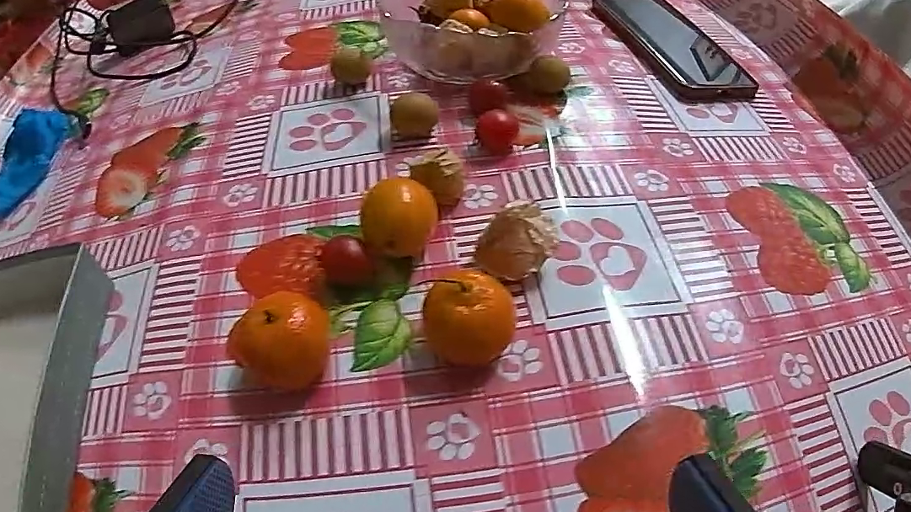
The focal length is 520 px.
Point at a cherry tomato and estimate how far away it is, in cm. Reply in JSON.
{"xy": [497, 126], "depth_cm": 26.0}
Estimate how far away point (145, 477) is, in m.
0.18
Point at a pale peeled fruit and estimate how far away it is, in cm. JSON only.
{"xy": [516, 241], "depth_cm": 20.9}
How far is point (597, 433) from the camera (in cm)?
18.2
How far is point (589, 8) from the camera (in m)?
0.39
